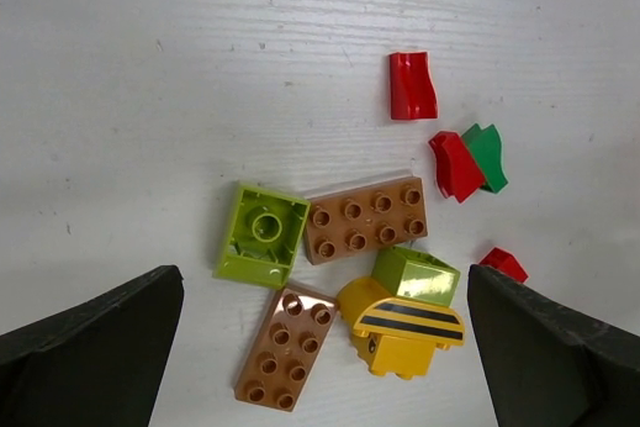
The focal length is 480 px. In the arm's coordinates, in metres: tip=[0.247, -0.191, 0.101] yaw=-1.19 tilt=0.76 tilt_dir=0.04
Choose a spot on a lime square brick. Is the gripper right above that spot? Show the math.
Lime square brick: at (263, 235)
Going straight down, the gripper lands at: (278, 233)
Offset right in the picture ≈ -0.007 m
Offset up in the picture ≈ -0.001 m
Picture right, in the arm's axes = (cos(yaw), sin(yaw)) = (cos(-1.19), sin(-1.19)) = (0.372, -0.928)
Picture up, in the arm's axes = (-sin(yaw), cos(yaw)) = (0.928, 0.372)
Move = offset right · picture right + offset up · picture up = -0.007 · (0.372, -0.928) + (-0.001) · (0.928, 0.372) = (-0.004, 0.006) m
Goal = tip + move = (0.247, -0.191) + (-0.004, 0.006) = (0.243, -0.185) m
Length of the move = √((-0.004)² + 0.006²) = 0.007 m
Lined up (within 0.02 m)? 0.007 < 0.02, so yes
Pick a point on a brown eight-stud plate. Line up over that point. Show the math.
Brown eight-stud plate: at (365, 219)
Going straight down, the gripper lands at: (278, 233)
Offset right in the picture ≈ 0.045 m
Offset up in the picture ≈ 0.002 m
Picture right, in the arm's axes = (cos(yaw), sin(yaw)) = (cos(-1.19), sin(-1.19)) = (0.372, -0.928)
Picture up, in the arm's axes = (-sin(yaw), cos(yaw)) = (0.928, 0.372)
Move = offset right · picture right + offset up · picture up = 0.045 · (0.372, -0.928) + 0.002 · (0.928, 0.372) = (0.019, -0.041) m
Goal = tip + move = (0.247, -0.191) + (0.019, -0.041) = (0.266, -0.232) m
Length of the move = √(0.019² + (-0.041)²) = 0.045 m
Lined up before moving (within 0.02 m)? 0.045 ≥ 0.02, so no
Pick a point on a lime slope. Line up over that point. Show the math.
Lime slope: at (416, 275)
Going straight down, the gripper lands at: (278, 233)
Offset right in the picture ≈ 0.064 m
Offset up in the picture ≈ -0.023 m
Picture right, in the arm's axes = (cos(yaw), sin(yaw)) = (cos(-1.19), sin(-1.19)) = (0.372, -0.928)
Picture up, in the arm's axes = (-sin(yaw), cos(yaw)) = (0.928, 0.372)
Move = offset right · picture right + offset up · picture up = 0.064 · (0.372, -0.928) + (-0.023) · (0.928, 0.372) = (0.002, -0.068) m
Goal = tip + move = (0.247, -0.191) + (0.002, -0.068) = (0.249, -0.259) m
Length of the move = √(0.002² + (-0.068)²) = 0.068 m
Lined up before moving (within 0.02 m)? 0.068 ≥ 0.02, so no
